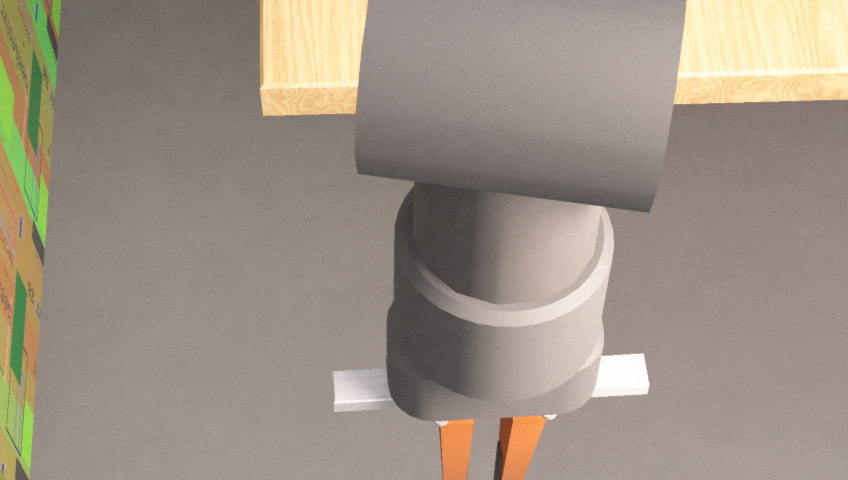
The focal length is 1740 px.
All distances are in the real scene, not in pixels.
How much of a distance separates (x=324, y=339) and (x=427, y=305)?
1044 millimetres

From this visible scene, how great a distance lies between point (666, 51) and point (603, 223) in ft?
0.330

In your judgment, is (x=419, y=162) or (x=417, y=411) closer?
(x=419, y=162)

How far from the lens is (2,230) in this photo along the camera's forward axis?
137.7 centimetres

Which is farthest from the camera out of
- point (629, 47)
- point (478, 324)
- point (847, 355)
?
point (847, 355)

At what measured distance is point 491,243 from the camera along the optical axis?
454 millimetres

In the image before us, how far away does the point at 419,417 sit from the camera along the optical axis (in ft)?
1.758

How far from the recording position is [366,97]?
16.04 inches

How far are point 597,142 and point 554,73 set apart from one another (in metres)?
0.019

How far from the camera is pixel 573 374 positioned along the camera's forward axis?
0.510 meters

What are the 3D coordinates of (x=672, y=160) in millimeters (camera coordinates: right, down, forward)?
(230, -73, 1611)

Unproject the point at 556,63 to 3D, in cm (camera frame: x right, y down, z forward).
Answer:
(3.0, -4.1, 40.1)

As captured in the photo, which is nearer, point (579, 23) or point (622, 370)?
point (579, 23)

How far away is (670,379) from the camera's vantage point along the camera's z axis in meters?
1.507

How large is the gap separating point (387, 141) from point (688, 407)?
3.667 ft

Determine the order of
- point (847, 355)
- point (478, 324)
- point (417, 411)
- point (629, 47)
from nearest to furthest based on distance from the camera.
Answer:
point (629, 47)
point (478, 324)
point (417, 411)
point (847, 355)

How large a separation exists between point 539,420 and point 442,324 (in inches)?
3.25

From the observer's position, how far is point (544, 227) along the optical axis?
0.449 meters

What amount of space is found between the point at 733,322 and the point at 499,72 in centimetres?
116.6

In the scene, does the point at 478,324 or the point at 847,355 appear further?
the point at 847,355

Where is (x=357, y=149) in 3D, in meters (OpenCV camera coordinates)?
(-0.016, -0.022, 0.419)

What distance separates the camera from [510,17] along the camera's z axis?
402 mm

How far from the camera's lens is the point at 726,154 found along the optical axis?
161.5 cm
